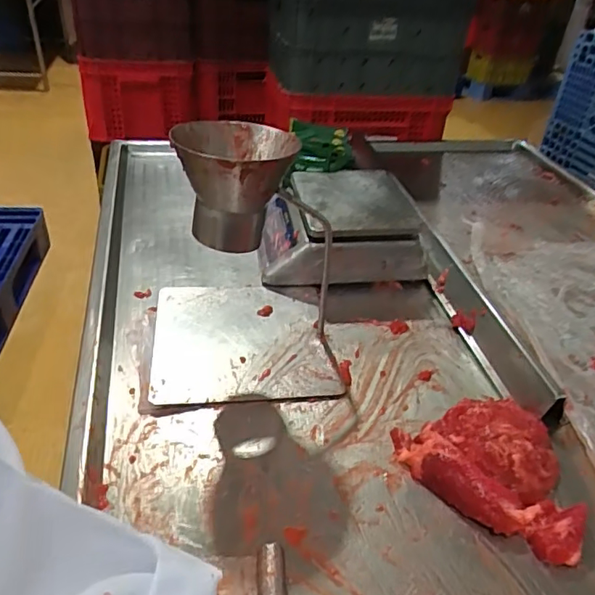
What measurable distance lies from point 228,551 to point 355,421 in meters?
0.220

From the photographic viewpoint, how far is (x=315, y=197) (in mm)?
897

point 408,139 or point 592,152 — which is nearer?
point 408,139

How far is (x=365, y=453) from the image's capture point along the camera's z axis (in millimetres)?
618

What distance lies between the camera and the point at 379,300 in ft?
2.876

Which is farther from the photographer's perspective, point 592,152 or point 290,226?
point 592,152

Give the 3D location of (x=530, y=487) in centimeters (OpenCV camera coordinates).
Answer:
(24.9, 20.4, 57.1)

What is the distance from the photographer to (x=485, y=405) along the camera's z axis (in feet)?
2.170

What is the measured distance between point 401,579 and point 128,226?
775 millimetres

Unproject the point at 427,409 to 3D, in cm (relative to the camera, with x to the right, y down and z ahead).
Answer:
(16.7, 14.4, 68.3)

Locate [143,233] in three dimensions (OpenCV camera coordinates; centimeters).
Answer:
(-28.4, -11.8, 98.0)

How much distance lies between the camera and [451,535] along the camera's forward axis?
0.538 metres

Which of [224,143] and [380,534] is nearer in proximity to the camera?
[380,534]

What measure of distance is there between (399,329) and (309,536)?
1.227ft

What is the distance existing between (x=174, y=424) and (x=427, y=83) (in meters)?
1.216

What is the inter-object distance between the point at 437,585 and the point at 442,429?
177 millimetres

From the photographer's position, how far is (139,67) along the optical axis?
167.4cm

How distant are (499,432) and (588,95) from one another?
7.826 feet

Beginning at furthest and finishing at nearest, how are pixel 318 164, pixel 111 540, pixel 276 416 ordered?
pixel 318 164 → pixel 276 416 → pixel 111 540

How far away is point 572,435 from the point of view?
0.660m

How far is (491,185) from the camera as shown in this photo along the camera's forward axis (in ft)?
4.234

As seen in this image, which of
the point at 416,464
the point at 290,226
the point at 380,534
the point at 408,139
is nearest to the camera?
the point at 380,534

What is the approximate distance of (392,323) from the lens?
82.0 cm
